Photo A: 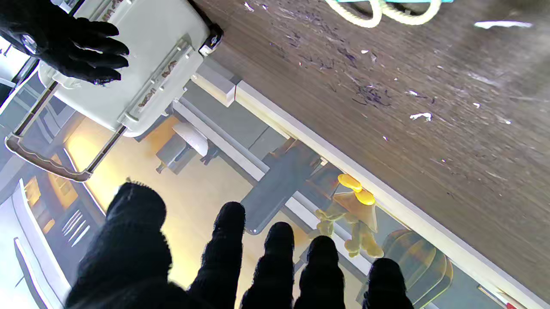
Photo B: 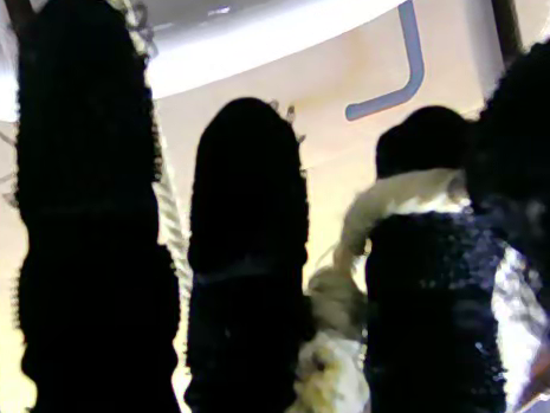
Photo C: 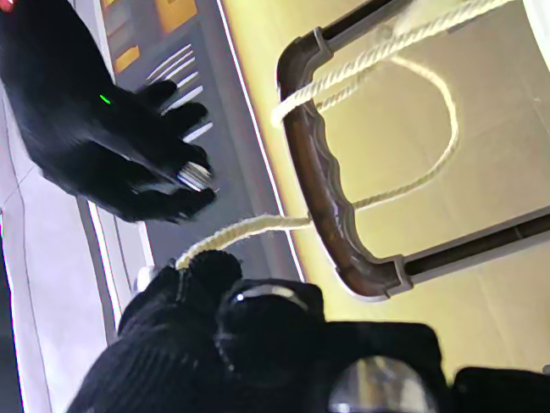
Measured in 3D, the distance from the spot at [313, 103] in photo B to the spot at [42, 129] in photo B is 0.372 meters.
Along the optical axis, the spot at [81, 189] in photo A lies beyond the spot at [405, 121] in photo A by 0.438 meters.
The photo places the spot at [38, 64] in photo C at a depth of 0.223 meters.
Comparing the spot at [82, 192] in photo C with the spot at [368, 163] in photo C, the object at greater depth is the spot at [368, 163] in photo C.
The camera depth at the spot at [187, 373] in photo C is 0.086 meters.
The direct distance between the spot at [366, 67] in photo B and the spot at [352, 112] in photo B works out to 0.031 meters.
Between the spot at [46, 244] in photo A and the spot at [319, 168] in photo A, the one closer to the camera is the spot at [319, 168] in photo A.
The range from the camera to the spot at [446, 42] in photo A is 0.162 meters.
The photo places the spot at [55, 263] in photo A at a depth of 0.643 meters.
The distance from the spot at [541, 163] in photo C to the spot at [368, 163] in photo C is 0.156 meters.
